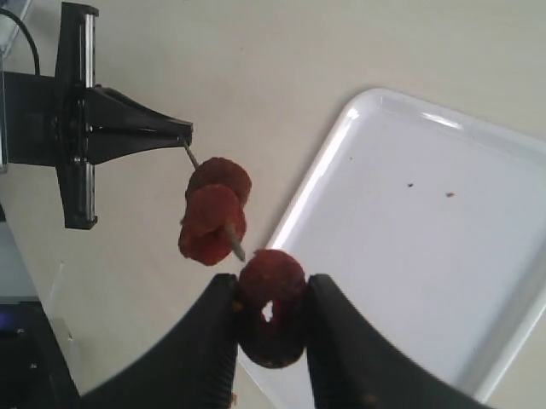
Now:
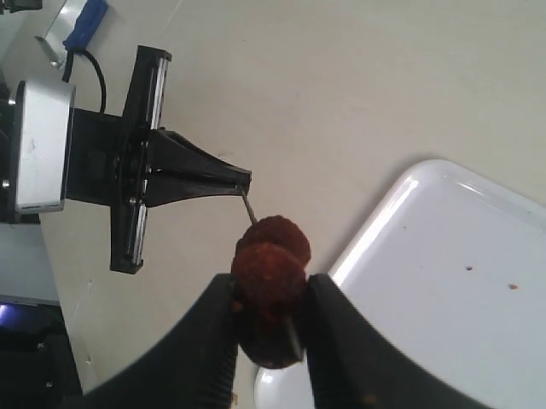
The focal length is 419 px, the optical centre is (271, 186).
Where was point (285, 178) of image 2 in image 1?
[237, 131]
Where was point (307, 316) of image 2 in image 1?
on the gripper
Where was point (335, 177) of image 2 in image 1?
[284, 122]
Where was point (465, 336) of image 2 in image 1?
[412, 247]
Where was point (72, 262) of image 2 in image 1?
[42, 247]
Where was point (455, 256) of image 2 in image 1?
[397, 177]
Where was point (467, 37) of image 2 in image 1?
out of view
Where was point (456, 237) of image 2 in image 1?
[398, 158]
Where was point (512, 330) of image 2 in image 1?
[452, 234]
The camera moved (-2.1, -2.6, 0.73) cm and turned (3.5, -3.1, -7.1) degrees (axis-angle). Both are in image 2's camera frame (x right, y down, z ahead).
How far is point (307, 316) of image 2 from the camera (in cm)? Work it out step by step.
Match in image 1: it moves with the camera, so can't triangulate
Depth by eye ≈ 11.2 cm
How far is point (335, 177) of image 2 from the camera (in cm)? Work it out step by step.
Match in image 1: (284, 122)
Lens distortion: small
Corrected for the turn = (284, 122) rotated by (-3.5, 3.1, 7.1) degrees = (313, 151)
Parallax in y = 151 - 177 = -26 px
Pixels from centre = 151 - 186 = -35 px
Depth = (focal length × move down - pixels from centre × move ahead) / parallax = (419 × (-2.6) - (-35) × 0.73) / (-26) = (-1089.4 - (-25.55)) / (-26) = -1063.85 / (-26) = 40.9 cm
